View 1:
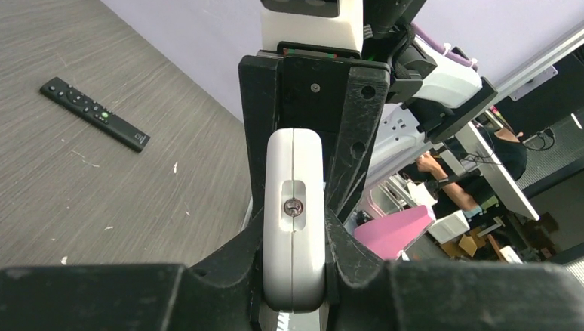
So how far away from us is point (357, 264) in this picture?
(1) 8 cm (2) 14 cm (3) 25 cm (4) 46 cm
(1)
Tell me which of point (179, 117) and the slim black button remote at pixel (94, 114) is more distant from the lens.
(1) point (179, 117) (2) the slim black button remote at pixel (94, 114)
(1)
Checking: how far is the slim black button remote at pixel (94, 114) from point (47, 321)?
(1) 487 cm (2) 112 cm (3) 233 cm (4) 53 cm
(4)
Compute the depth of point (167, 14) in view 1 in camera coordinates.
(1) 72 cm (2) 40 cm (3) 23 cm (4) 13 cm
(1)
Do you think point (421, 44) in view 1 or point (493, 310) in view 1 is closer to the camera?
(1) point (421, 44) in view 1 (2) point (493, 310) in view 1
(2)
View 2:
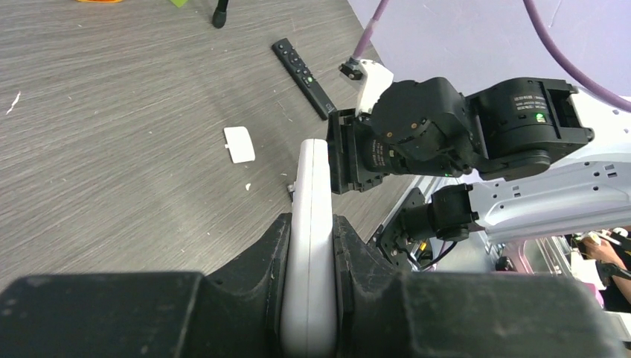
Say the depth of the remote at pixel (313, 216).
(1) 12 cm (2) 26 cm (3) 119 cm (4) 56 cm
(1)
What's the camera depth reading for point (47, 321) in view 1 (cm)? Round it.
3 cm
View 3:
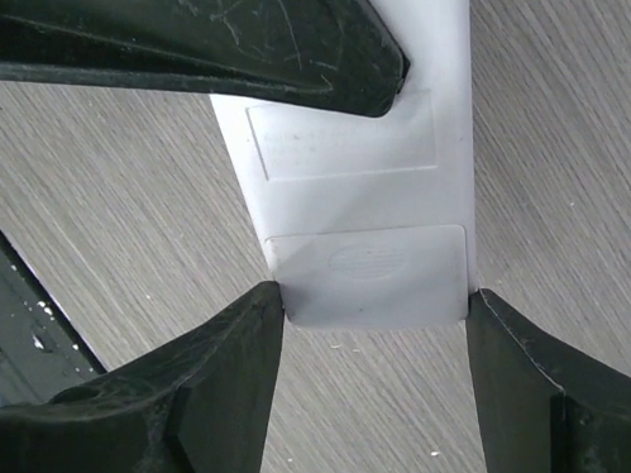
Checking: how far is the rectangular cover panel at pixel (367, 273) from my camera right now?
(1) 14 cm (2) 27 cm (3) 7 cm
(1)
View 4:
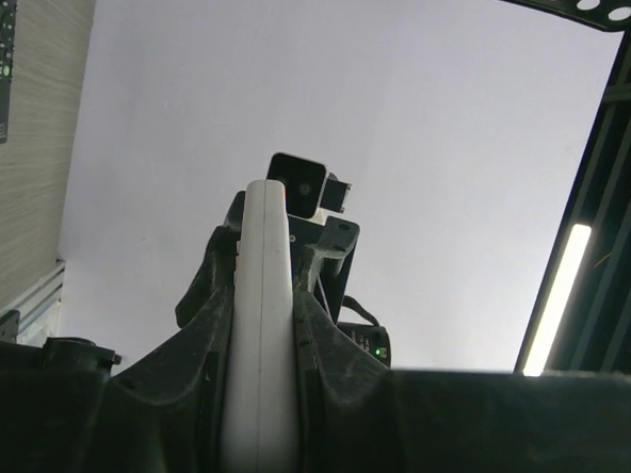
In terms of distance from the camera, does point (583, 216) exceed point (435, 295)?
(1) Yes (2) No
(1)
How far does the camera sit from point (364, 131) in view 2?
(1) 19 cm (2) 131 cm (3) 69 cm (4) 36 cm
(4)
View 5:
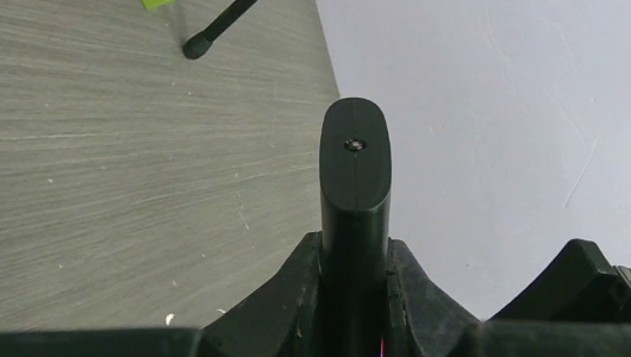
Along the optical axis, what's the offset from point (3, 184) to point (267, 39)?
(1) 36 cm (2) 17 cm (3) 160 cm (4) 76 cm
(1)
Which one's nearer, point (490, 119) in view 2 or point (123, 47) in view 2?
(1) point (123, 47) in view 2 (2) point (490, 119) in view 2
(2)
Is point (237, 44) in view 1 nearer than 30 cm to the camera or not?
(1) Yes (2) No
(2)
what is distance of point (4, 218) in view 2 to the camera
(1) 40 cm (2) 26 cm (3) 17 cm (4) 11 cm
(2)
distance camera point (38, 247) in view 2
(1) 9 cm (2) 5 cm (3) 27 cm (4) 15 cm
(3)
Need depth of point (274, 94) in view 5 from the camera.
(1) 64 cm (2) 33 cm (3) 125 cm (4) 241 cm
(1)
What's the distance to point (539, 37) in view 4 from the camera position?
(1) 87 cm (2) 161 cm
(1)
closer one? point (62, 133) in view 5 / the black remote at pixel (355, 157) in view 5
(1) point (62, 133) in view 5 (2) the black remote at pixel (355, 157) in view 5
(2)
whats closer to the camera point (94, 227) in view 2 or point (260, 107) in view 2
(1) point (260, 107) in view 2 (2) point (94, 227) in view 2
(2)
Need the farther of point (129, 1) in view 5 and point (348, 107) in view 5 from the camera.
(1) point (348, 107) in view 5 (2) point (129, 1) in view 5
(2)
